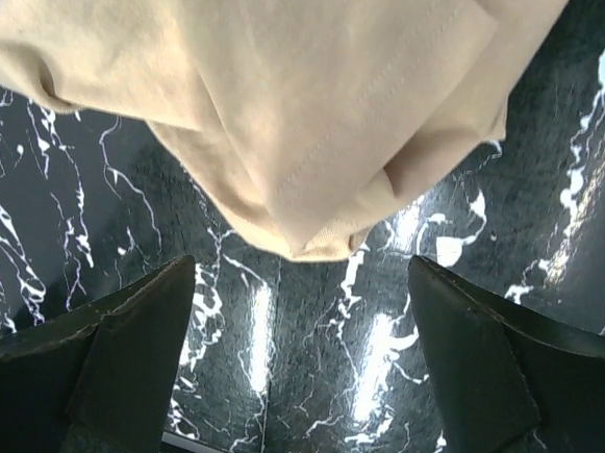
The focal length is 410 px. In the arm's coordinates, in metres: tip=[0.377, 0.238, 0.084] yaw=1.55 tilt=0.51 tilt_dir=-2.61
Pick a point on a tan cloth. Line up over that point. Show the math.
Tan cloth: at (318, 87)
Spot straight below the gripper: (311, 245)
Gap right in the picture ≈ 0.002 m
Gap up in the picture ≈ 0.061 m
Picture right, in the arm's axes = (cos(yaw), sin(yaw)) = (cos(1.55), sin(1.55)) = (0.021, 1.000)
Picture up, in the arm's axes = (-sin(yaw), cos(yaw)) = (-1.000, 0.021)
Move = gap right × picture right + gap up × picture up = 0.002 × (0.021, 1.000) + 0.061 × (-1.000, 0.021) = (-0.061, 0.003) m
Goal = tip + move = (0.377, 0.238) + (-0.061, 0.003) = (0.316, 0.241) m
Length of the move = √((-0.061)² + 0.003²) = 0.061 m
Lined up before moving (within 0.02 m)? 0.061 ≥ 0.02, so no
